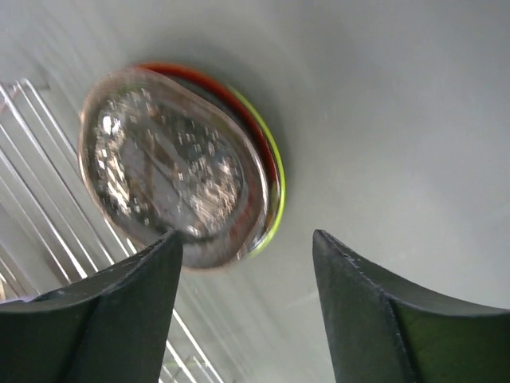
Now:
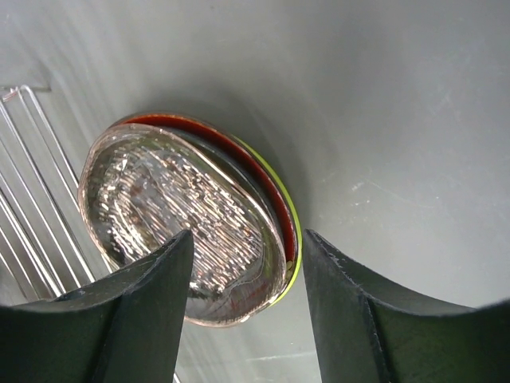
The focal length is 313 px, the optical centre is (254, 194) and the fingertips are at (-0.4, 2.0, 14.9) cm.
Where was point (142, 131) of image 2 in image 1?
[126, 80]
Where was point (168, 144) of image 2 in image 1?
[152, 90]
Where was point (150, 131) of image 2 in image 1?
[133, 77]
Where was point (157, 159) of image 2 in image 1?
[144, 108]
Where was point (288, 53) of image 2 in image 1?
out of view
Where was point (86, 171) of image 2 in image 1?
[81, 136]
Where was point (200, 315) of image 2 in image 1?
[201, 259]
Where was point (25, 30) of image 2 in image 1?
[21, 37]
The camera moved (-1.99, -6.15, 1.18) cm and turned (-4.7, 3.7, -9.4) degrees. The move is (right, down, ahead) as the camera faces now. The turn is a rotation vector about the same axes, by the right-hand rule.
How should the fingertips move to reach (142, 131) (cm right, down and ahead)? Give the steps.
In image 1: (126, 80)
Lens distortion: small
With the camera's turn undone = (126, 80) rotated by (4.7, -3.7, 9.4) degrees = (121, 24)
Parallax in y = 24 - 131 = -107 px
Pixels from centre = 24 - 194 = -170 px
Depth = (focal length × move down - pixels from centre × move ahead) / parallax = (313 × (-6.15) - (-170) × 1.18) / (-107) = (-1924.95 - (-200.6)) / (-107) = -1724.35 / (-107) = 16.1 cm
Right of the camera = (x - centre x) × depth / focal length = (142 - 254) × 16.1 / 313 = -5.8 cm
Down from the camera = (y - centre y) × depth / focal length = (131 - 194) × 16.1 / 313 = -3.2 cm
From the fingertips = (right, down, depth) - fingertips = (-5.8, -3.2, 16.1) - (-0.4, 2.0, 14.9) = (-5.4, -5.2, 1.2) cm
Between the fingers? no
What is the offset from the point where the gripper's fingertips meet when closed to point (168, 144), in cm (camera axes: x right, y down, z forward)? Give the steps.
In image 1: (152, 90)
Lens distortion: small
With the camera's turn undone = (152, 90) rotated by (4.7, -3.7, 9.4) degrees = (147, 40)
Parallax in y = 40 - 144 = -104 px
Pixels from centre = 40 - 194 = -154 px
Depth = (focal length × move down - pixels from centre × move ahead) / parallax = (313 × (-6.15) - (-154) × 1.18) / (-104) = (-1924.95 - (-181.72)) / (-104) = -1743.23 / (-104) = 16.8 cm
Right of the camera = (x - centre x) × depth / focal length = (168 - 254) × 16.8 / 313 = -4.6 cm
Down from the camera = (y - centre y) × depth / focal length = (144 - 194) × 16.8 / 313 = -2.7 cm
From the fingertips = (right, down, depth) - fingertips = (-4.6, -2.7, 16.8) - (-0.4, 2.0, 14.9) = (-4.2, -4.7, 1.9) cm
Between the fingers? no
